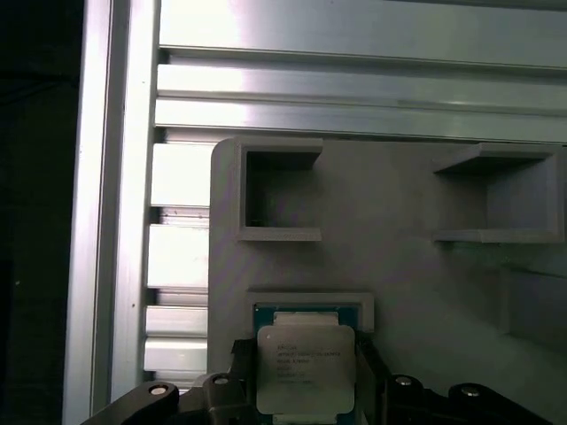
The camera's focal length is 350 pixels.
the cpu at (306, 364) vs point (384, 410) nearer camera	point (384, 410)
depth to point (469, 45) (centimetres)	18.2
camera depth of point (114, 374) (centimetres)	17.1
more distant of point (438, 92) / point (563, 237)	point (438, 92)
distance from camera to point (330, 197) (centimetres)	17.1
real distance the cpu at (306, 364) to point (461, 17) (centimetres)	19.0
